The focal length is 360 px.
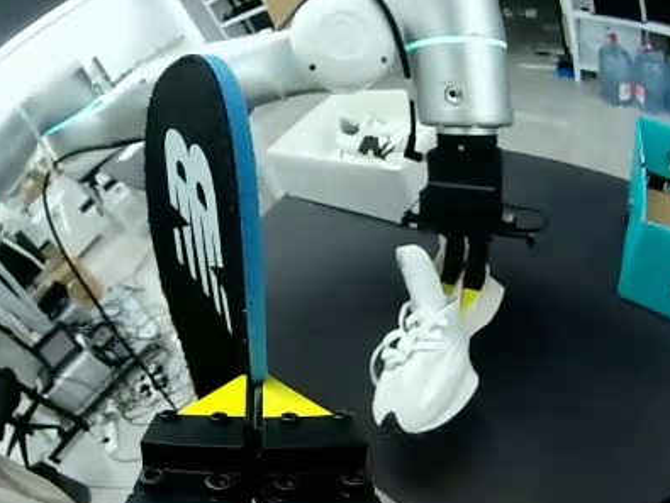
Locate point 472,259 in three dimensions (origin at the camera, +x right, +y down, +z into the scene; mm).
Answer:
(146, 9, 359)

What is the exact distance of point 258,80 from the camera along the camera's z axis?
1.078 ft

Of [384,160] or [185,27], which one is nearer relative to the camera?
[384,160]

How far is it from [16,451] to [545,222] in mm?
2947

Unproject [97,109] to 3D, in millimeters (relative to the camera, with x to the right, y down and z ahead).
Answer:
(-262, -167, 320)

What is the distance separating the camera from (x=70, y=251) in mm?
2924

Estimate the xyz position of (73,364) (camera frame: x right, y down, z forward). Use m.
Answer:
(-1.315, 0.608, 1.428)

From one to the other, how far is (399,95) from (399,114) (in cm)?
4.7

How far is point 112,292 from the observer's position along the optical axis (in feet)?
7.487

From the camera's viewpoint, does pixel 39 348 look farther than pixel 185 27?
No

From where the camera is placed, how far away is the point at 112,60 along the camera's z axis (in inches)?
132.49

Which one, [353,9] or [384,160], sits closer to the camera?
[353,9]

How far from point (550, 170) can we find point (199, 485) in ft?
2.653

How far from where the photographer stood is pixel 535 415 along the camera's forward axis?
1.264 ft

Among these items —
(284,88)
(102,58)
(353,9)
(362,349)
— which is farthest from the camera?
(102,58)

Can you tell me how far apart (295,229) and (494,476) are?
641mm

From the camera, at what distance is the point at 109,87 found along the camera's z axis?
49.02 inches

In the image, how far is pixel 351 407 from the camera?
0.488 meters

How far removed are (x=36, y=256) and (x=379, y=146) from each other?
416.2cm

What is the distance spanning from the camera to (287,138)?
2.815 feet

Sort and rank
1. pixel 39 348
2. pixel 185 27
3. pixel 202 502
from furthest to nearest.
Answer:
pixel 185 27
pixel 39 348
pixel 202 502

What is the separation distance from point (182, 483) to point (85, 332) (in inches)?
92.44

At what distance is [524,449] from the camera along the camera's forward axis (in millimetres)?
361
